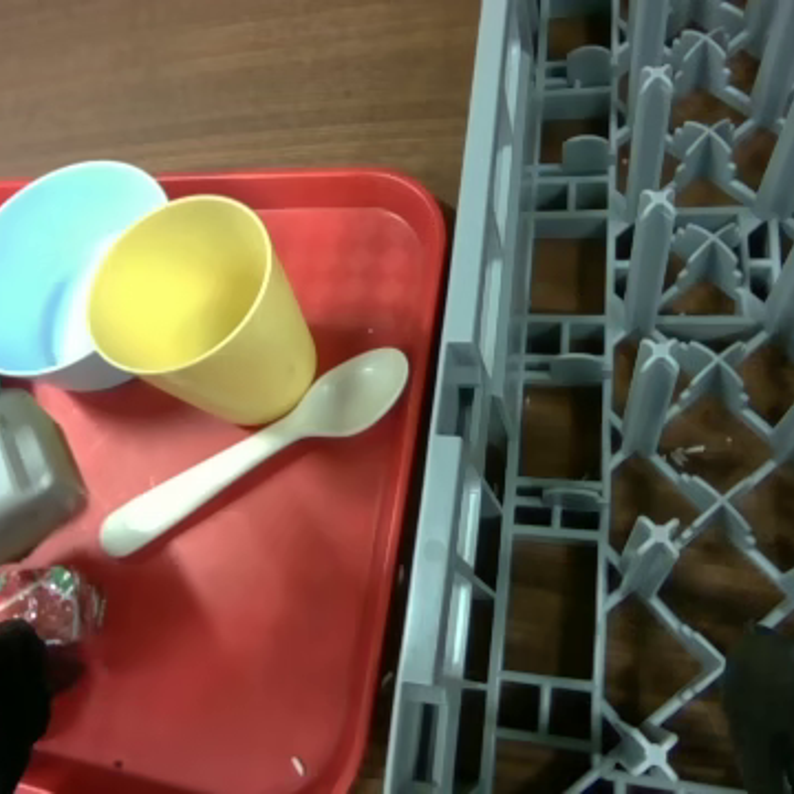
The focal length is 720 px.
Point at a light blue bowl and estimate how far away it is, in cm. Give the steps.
Position in the image: (45, 239)
Opposite edges: (32, 377), (77, 163)
Size in pixels = √((77 - 32)² + (377 - 163)²) = 219 px
Real size ≈ 11.0 cm
Depth = focal length × real size / size in pixels = 720 × 11.0 / 219 = 36.2 cm
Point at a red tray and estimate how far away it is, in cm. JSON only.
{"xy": [226, 687], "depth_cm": 28.8}
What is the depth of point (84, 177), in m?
0.36
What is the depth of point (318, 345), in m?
0.34
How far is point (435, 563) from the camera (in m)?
0.19
